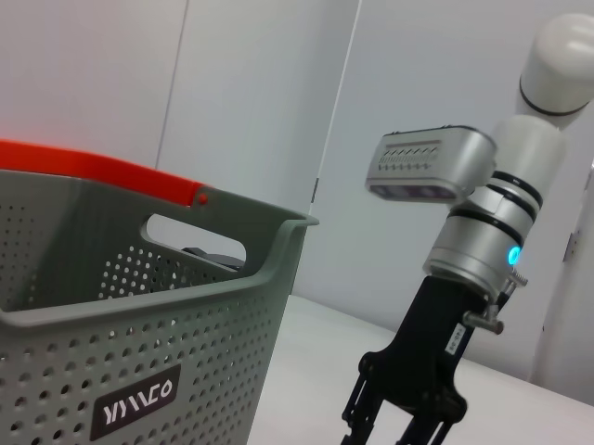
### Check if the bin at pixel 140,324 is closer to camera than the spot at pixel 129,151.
yes

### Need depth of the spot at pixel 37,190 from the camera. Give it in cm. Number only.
48.6

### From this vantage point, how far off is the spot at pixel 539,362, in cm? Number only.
83.9

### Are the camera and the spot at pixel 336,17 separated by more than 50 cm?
yes

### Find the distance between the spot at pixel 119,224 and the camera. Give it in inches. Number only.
20.4

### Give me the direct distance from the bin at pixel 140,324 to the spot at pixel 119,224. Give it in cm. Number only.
27.3

